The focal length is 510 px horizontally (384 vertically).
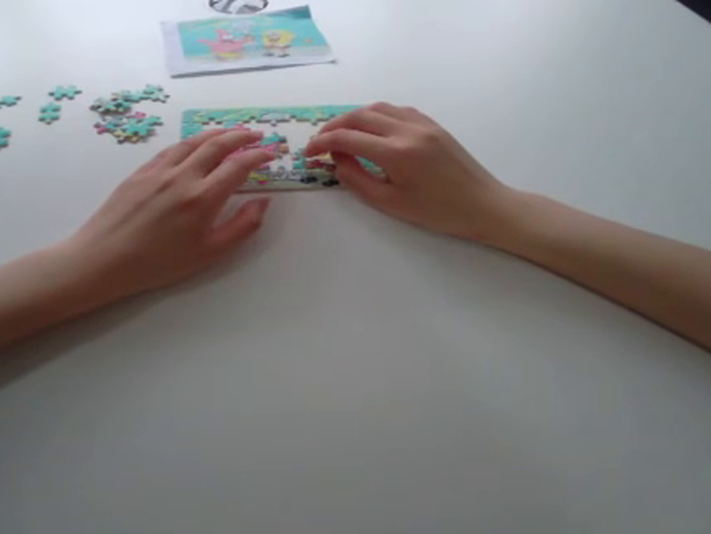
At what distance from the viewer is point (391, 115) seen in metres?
0.294

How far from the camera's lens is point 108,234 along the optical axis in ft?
0.802

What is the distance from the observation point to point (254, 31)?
0.399 m

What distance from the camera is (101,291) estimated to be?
24.6 cm

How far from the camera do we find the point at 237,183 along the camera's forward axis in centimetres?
26.9

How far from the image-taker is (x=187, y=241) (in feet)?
0.856

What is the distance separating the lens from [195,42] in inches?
15.09

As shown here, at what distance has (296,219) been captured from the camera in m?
0.294
